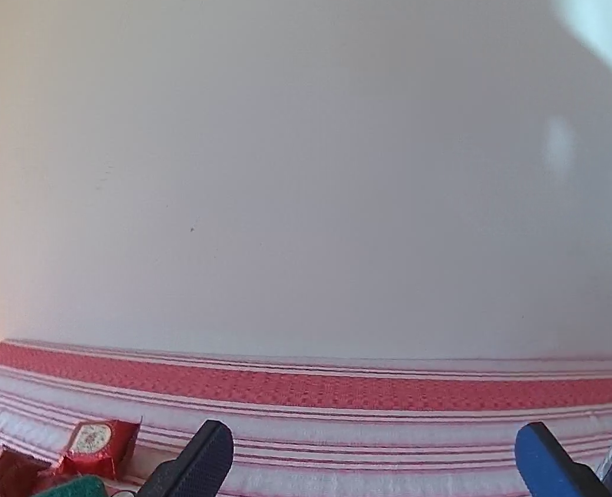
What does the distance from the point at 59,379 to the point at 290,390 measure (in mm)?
286

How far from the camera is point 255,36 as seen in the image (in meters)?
0.315

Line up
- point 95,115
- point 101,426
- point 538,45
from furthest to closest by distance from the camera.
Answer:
point 95,115
point 538,45
point 101,426

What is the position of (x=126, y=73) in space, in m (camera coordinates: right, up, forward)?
(-0.199, 0.197, 0.330)

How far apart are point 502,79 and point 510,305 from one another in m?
0.253

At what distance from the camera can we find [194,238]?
14.52 inches

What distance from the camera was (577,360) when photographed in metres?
0.362

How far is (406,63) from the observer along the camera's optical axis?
312mm

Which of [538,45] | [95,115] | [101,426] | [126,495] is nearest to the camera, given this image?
[126,495]

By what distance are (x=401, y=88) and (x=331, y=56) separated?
0.073m

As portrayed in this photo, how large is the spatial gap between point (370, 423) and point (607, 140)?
0.413m

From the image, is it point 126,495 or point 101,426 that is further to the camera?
point 101,426

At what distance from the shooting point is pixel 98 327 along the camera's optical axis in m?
0.404

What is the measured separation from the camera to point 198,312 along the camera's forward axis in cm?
38.8

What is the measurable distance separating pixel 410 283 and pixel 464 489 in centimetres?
21.3

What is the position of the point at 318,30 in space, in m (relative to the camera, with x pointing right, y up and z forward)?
(0.002, 0.214, 0.310)

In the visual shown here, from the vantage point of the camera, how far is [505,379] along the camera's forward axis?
336 millimetres

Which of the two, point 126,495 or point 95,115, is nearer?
point 126,495

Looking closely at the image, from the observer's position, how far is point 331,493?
0.209 metres

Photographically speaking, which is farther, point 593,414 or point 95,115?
point 95,115

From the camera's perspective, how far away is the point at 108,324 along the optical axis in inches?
15.81

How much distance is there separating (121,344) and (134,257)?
0.382 feet

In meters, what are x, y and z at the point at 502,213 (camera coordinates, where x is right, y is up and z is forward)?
(0.200, 0.044, 0.339)
